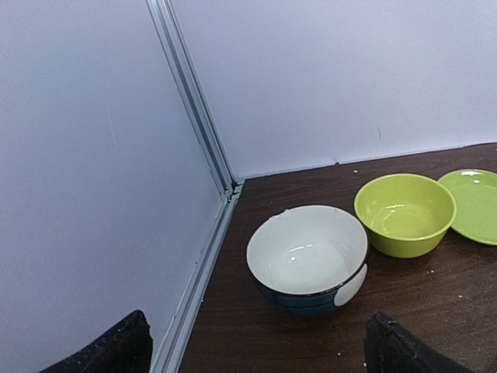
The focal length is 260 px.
Which way should the end effector shift to line up with the green bowl near (406, 210), left or right?
=> Right.
How far must I translate sideways so my jaws align with the green plate near (471, 186)?
=> 0.303 m right.
